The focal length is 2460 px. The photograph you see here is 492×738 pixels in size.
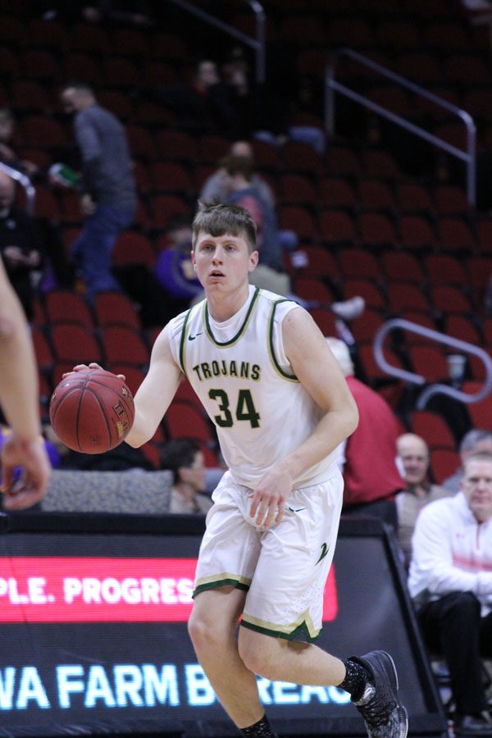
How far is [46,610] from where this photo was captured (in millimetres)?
10727

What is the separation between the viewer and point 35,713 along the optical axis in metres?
10.3

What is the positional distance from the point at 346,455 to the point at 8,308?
8130mm

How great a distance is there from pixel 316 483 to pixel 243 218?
1002 mm

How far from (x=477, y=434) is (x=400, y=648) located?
549cm

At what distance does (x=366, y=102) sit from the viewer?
31016mm

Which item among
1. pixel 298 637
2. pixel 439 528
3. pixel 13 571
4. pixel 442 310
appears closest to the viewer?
pixel 298 637

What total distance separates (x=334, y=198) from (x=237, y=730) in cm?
1699

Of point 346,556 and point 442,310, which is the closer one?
point 346,556

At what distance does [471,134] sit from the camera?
98.3 ft

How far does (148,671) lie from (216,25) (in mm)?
21504

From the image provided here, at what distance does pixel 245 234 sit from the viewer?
8922mm

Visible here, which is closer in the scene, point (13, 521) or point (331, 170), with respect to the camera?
point (13, 521)

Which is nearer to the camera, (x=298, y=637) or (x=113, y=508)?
(x=298, y=637)

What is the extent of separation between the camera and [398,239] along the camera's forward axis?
87.8ft

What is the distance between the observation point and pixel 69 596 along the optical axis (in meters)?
10.8

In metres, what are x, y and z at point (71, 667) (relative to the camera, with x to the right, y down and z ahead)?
(-0.75, 1.29, 10.62)

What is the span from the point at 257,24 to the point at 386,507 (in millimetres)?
19976

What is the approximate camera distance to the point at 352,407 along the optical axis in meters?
8.80

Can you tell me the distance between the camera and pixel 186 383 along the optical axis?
64.2 feet

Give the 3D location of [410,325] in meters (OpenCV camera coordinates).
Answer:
(1.46, -0.38, 21.81)

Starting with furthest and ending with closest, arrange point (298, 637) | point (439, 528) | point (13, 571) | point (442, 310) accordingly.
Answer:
point (442, 310)
point (439, 528)
point (13, 571)
point (298, 637)

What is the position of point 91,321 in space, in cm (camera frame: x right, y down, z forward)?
(-126, -39, 2006)
